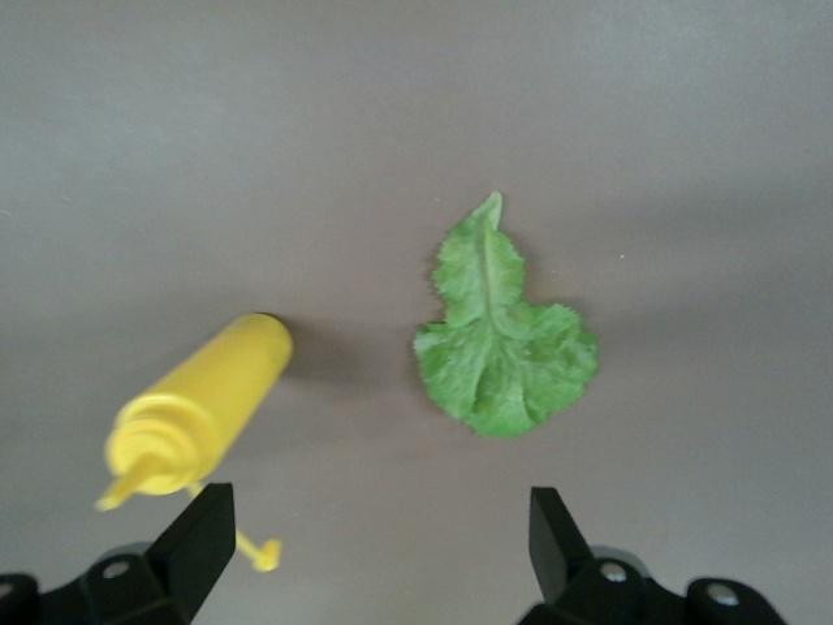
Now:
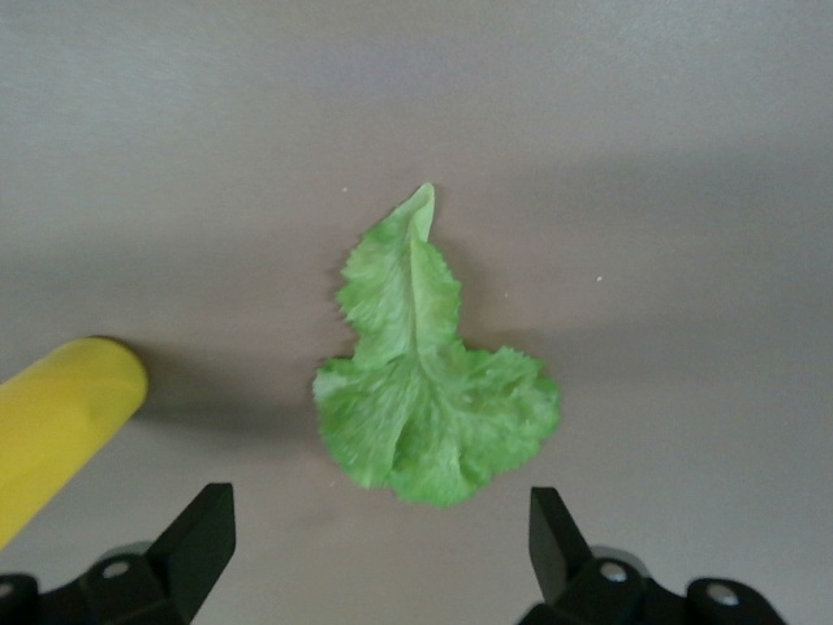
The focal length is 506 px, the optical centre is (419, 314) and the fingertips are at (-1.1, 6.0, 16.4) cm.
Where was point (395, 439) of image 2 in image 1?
[475, 382]
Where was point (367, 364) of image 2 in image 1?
[455, 324]
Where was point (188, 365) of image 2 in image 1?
[321, 332]
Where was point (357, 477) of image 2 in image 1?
[448, 409]
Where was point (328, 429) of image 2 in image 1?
[426, 374]
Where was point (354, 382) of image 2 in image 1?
[443, 340]
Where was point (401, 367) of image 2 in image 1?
[478, 328]
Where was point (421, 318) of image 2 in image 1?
[494, 287]
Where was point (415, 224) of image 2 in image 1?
[488, 220]
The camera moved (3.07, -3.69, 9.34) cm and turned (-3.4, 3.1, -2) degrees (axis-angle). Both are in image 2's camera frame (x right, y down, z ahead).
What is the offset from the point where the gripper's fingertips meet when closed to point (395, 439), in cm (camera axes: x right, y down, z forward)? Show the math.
Match in image 1: (475, 382)
Lens distortion: small
Without the rotation = (475, 382) rotated by (3.4, -3.1, 2) degrees = (445, 353)
Shift in y = 353 - 439 = -86 px
Pixels from centre = 353 - 314 = 39 px
Depth = (focal length * move down - pixels from centre * move ahead) / shift = (506 * (-3.69) - 39 * 9.34) / (-86) = (-1867.14 - 364.26) / (-86) = -2231.4 / (-86) = 25.9 cm
Right of the camera = (x - centre x) * depth / focal length = (395 - 419) * 25.9 / 506 = -1.2 cm
Down from the camera = (y - centre y) * depth / focal length = (439 - 314) * 25.9 / 506 = 6.4 cm
Offset = (right, down, depth) - fingertips = (-1.2, 6.4, 25.9) - (-1.1, 6.0, 16.4) = (-0.1, 0.4, 9.5) cm
Would closing now pinch that exact spot? no
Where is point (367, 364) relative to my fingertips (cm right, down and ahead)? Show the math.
Match in image 1: (455, 324)
Lens distortion: small
Without the rotation = (455, 324) rotated by (3.4, -3.1, 2) degrees = (428, 295)
Shift in y = 295 - 364 = -69 px
Pixels from centre = 295 - 314 = -19 px
Depth = (focal length * move down - pixels from centre * move ahead) / shift = (506 * (-3.69) - (-19) * 9.34) / (-69) = (-1867.14 - (-177.46)) / (-69) = -1689.68 / (-69) = 24.5 cm
Right of the camera = (x - centre x) * depth / focal length = (367 - 419) * 24.5 / 506 = -2.5 cm
Down from the camera = (y - centre y) * depth / focal length = (364 - 314) * 24.5 / 506 = 2.4 cm
Offset = (right, down, depth) - fingertips = (-2.5, 2.4, 24.5) - (-1.1, 6.0, 16.4) = (-1.4, -3.6, 8.1) cm
Would closing now pinch that exact spot? no
